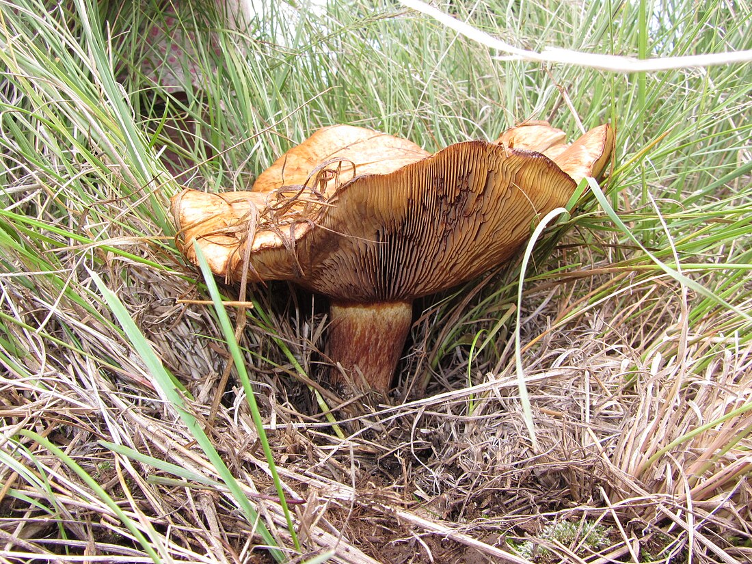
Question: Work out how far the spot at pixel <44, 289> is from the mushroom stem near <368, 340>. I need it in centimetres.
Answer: They're about 13.1 cm apart.

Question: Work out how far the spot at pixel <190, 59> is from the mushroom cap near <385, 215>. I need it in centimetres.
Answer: They're about 21.1 cm apart.

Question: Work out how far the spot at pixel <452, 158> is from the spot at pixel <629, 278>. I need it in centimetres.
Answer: They're about 11.6 cm apart.

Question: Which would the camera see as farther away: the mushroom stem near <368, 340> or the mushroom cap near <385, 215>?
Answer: The mushroom stem is the more distant one.

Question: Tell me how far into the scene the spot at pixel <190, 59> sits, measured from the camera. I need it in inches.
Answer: Around 15.3 in.

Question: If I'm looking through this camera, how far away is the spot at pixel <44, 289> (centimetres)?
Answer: Estimated at 27.2 cm.

